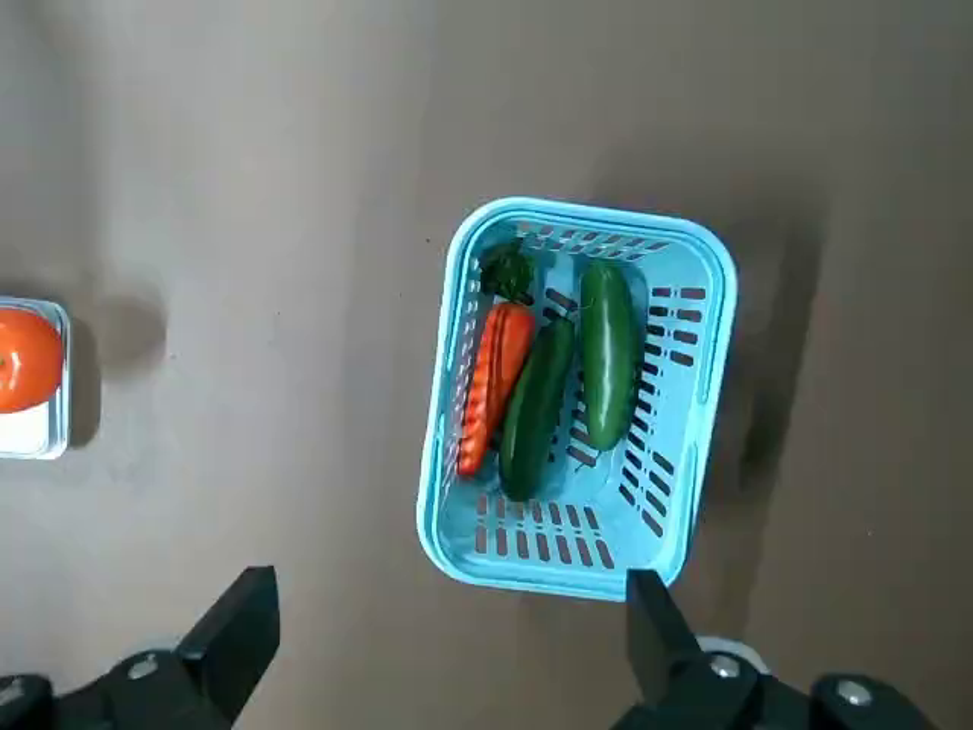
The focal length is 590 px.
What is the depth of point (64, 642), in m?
0.592
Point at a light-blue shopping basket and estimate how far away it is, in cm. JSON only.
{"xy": [610, 513], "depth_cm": 53.4}
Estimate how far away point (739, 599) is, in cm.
59.7
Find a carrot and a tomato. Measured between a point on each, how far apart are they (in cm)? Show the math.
Carrot: pixel (508, 327), depth ≈ 50.9 cm
Tomato: pixel (32, 350), depth ≈ 47.0 cm
Offset in the image plane ≈ 38.5 cm
Depth offset = 50.9 − 47.0 = 3.9 cm
Total distance = √(offset in the image plane² + depth offset²) = √(38.5² + 3.9²) = 38.7 cm
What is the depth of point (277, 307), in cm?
54.9
